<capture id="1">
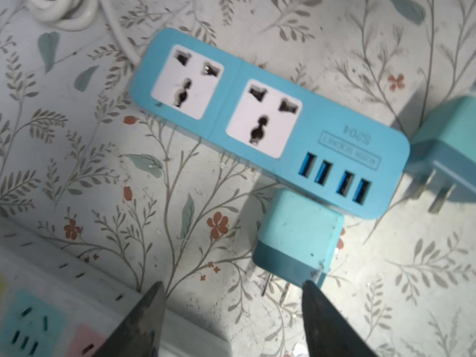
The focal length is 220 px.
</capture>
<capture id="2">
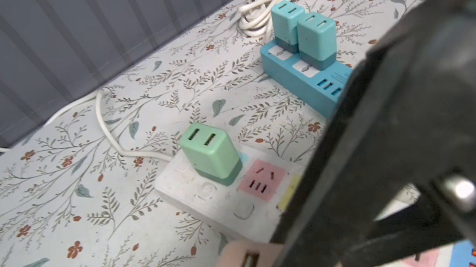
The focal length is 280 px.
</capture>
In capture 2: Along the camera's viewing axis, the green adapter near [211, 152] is 219 millimetres out.
